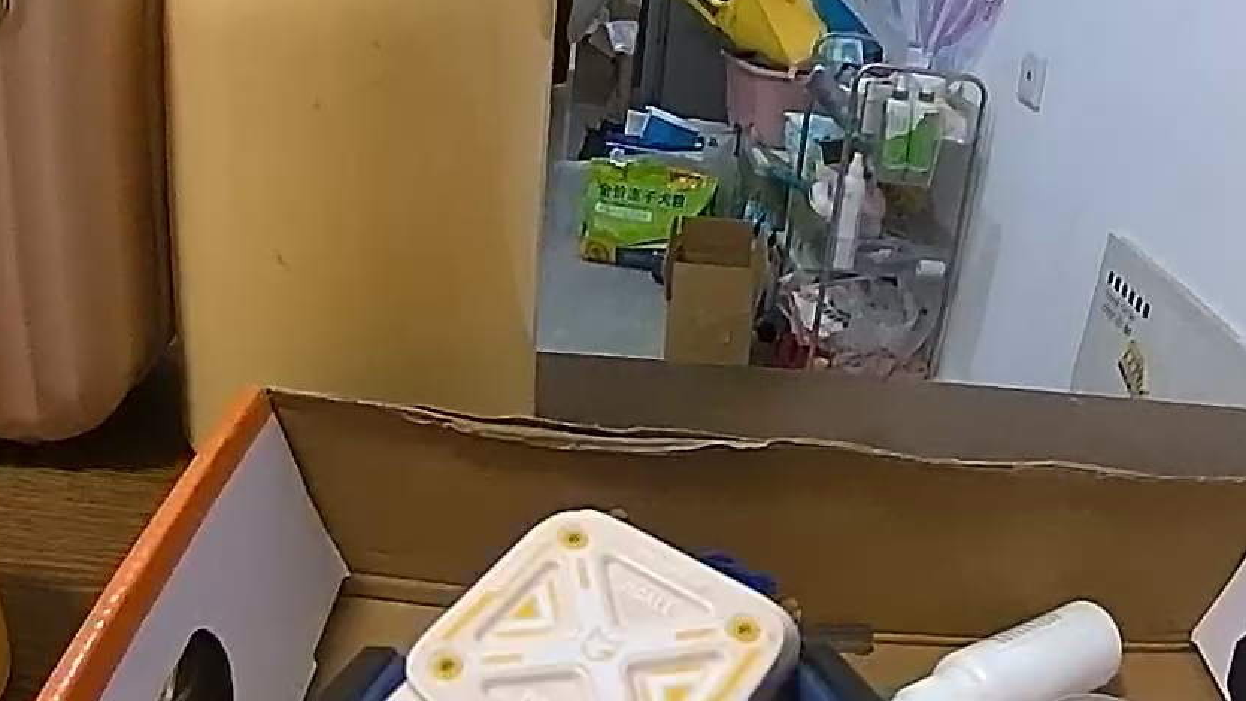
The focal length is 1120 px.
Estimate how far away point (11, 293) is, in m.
0.348
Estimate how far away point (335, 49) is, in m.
0.325
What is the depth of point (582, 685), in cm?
12.9
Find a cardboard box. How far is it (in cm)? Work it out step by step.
Pixel: (717, 258)
Edges: (666, 288), (758, 293)
Apparent size = √((758 - 666)² + (293 - 288)²) = 92 px
Physical size ≈ 17.1 cm
Depth = focal length × physical size / apparent size = 1120 × 17.1 / 92 = 208.2 cm
